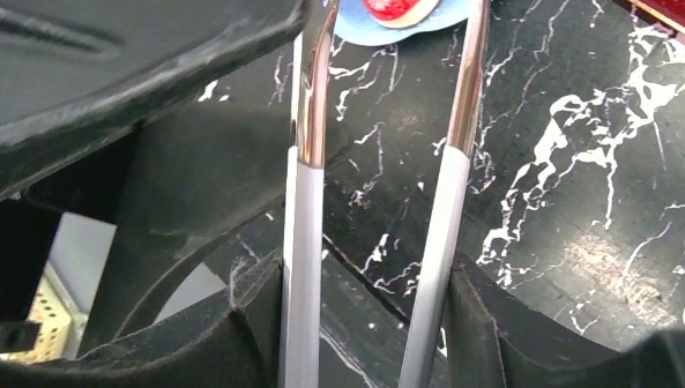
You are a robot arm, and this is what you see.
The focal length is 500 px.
What's the camera depth reading for the point at (53, 265) in centimetres?

79.4 centimeters

What's the camera depth reading for the point at (166, 31) in centimetres?

9.1 centimeters

What's the camera depth reading for the point at (507, 27) in centimetres?

34.3 centimeters

What's the camera depth reading for the point at (610, 306) in centimetres?

31.1 centimeters

What's the camera depth reading for the point at (117, 127) in centimetres?

9.3 centimeters

What's the camera depth reading for the point at (22, 114) in centimetres?

8.9 centimeters

I want to know how far the point at (140, 285) is from the camera. (Unit: centimetres)

17.4 centimeters

